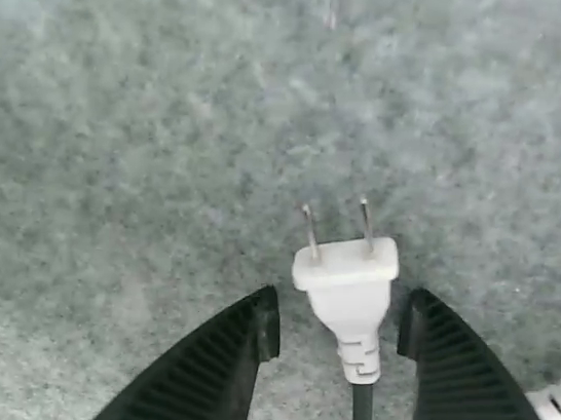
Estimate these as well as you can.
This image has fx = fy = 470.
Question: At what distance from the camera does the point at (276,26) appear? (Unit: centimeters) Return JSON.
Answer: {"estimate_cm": 10.6}

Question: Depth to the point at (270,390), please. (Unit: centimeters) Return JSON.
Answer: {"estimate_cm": 15.8}

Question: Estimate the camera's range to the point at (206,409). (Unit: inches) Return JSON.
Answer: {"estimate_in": 3.4}

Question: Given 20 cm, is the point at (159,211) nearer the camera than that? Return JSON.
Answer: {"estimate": true}

